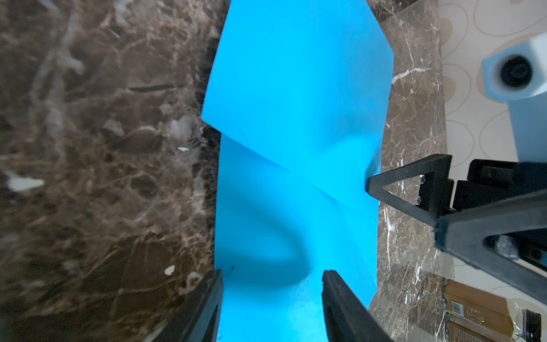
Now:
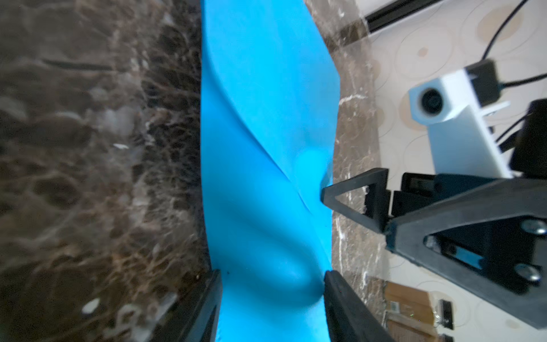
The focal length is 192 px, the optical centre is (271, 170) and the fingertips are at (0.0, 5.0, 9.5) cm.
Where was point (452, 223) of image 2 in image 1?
[526, 224]
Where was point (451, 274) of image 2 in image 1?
[520, 282]
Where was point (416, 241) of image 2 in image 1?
[474, 241]
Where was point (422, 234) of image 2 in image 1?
[483, 235]
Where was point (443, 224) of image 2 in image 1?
[513, 225]
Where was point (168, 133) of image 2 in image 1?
[217, 135]
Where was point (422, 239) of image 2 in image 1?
[482, 240]
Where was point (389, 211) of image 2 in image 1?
[450, 203]
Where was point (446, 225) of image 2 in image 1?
[518, 226]
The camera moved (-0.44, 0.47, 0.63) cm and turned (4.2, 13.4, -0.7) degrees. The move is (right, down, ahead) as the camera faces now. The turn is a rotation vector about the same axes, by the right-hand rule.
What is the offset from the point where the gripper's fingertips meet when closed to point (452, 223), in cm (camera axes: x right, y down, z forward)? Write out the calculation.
Same point in image 1: (526, 224)
Lens distortion: small
With the camera's turn undone = (526, 224) rotated by (-4.2, -13.4, 0.7) degrees = (433, 228)
Disparity in x = 433 - 452 = -19 px
Pixels from centre = 433 - 271 = 162 px
Depth = (focal length * move right - pixels from centre * move ahead) / disparity = (192 * (-0.44) - 162 * 0.63) / (-19) = (-84.48 - 102.06) / (-19) = -186.54 / (-19) = 9.8 cm
Right of the camera: about 9.3 cm
Down from the camera: about 2.5 cm
Offset = (right, down, depth) - fingertips = (9.3, 2.5, 9.8) - (0.0, 5.0, 9.5) = (9.3, -2.5, 0.3) cm
Would the fingertips close on that exact spot? no
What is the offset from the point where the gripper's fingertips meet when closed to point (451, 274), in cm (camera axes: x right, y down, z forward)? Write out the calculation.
Same point in image 1: (520, 282)
Lens distortion: small
With the camera's turn undone = (520, 282) rotated by (-4.2, -13.4, 0.7) degrees = (432, 276)
Disparity in x = 432 - 451 = -19 px
Pixels from centre = 432 - 271 = 161 px
Depth = (focal length * move right - pixels from centre * move ahead) / disparity = (192 * (-0.44) - 161 * 0.63) / (-19) = (-84.48 - 101.43) / (-19) = -185.91 / (-19) = 9.8 cm
Right of the camera: about 9.3 cm
Down from the camera: about 5.0 cm
Offset = (right, down, depth) - fingertips = (9.3, 5.0, 9.8) - (0.0, 5.0, 9.5) = (9.3, 0.0, 0.3) cm
Would the fingertips close on that exact spot? no
